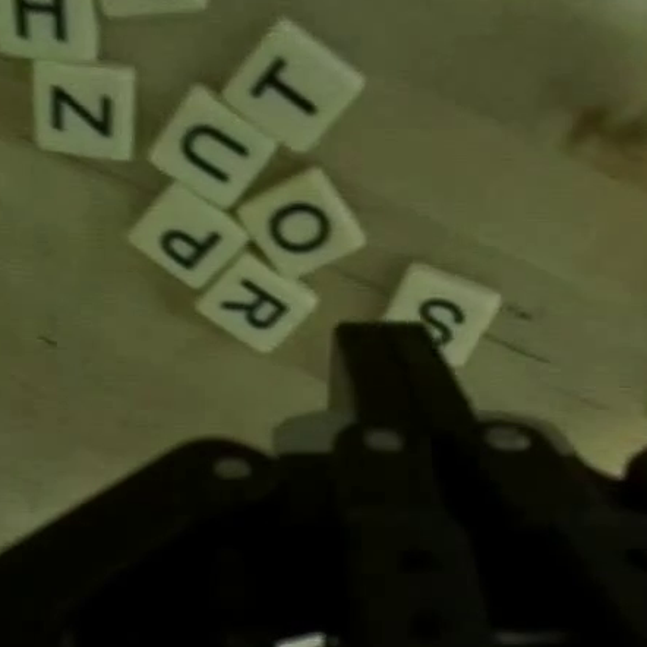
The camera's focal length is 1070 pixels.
I'd like to know the width of the tile at <294, 85>. Give it in cm.
Answer: 1.9
